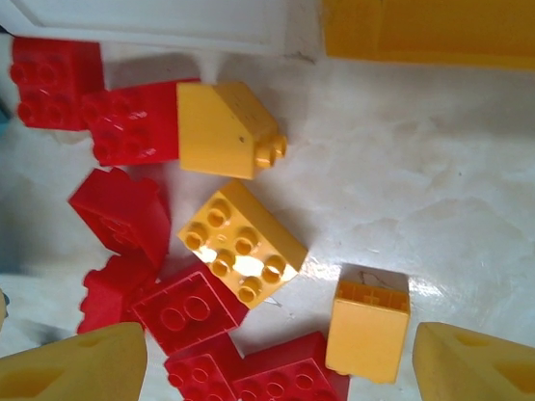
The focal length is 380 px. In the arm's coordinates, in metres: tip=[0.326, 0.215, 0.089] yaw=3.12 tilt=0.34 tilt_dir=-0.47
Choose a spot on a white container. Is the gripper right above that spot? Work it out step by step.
White container: pixel (143, 6)
Spot straight below the gripper: (334, 225)
Error right in the picture ≈ -0.055 m
Error up in the picture ≈ 0.084 m
Picture right, in the arm's axes = (cos(yaw), sin(yaw)) = (cos(3.12), sin(3.12)) = (-1.000, 0.022)
Picture up, in the arm's axes = (-sin(yaw), cos(yaw)) = (-0.022, -1.000)
Move = error right · picture right + error up · picture up = -0.055 · (-1.000, 0.022) + 0.084 · (-0.022, -1.000) = (0.053, -0.085) m
New position = tip + move = (0.326, 0.215) + (0.053, -0.085) = (0.379, 0.130) m
Length of the move = √(0.053² + (-0.085)²) = 0.100 m
Lined up (within 0.02 m)? 0.100 ≥ 0.02, so no
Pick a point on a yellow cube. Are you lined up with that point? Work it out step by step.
Yellow cube: pixel (367, 324)
Spot straight below the gripper: (334, 225)
Error right in the picture ≈ 0.019 m
Error up in the picture ≈ -0.038 m
Picture right, in the arm's axes = (cos(yaw), sin(yaw)) = (cos(3.12), sin(3.12)) = (-1.000, 0.022)
Picture up, in the arm's axes = (-sin(yaw), cos(yaw)) = (-0.022, -1.000)
Move = error right · picture right + error up · picture up = 0.019 · (-1.000, 0.022) + (-0.038) · (-0.022, -1.000) = (-0.018, 0.038) m
New position = tip + move = (0.326, 0.215) + (-0.018, 0.038) = (0.308, 0.253) m
Length of the move = √((-0.018)² + 0.038²) = 0.042 m
Lined up (within 0.02 m)? 0.042 ≥ 0.02, so no
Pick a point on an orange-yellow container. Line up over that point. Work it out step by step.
Orange-yellow container: pixel (451, 11)
Spot straight below the gripper: (334, 225)
Error right in the picture ≈ 0.034 m
Error up in the picture ≈ 0.078 m
Picture right, in the arm's axes = (cos(yaw), sin(yaw)) = (cos(3.12), sin(3.12)) = (-1.000, 0.022)
Picture up, in the arm's axes = (-sin(yaw), cos(yaw)) = (-0.022, -1.000)
Move = error right · picture right + error up · picture up = 0.034 · (-1.000, 0.022) + 0.078 · (-0.022, -1.000) = (-0.036, -0.077) m
New position = tip + move = (0.326, 0.215) + (-0.036, -0.077) = (0.290, 0.138) m
Length of the move = √((-0.036)² + (-0.077)²) = 0.085 m
Lined up before moving (within 0.02 m)? 0.085 ≥ 0.02, so no
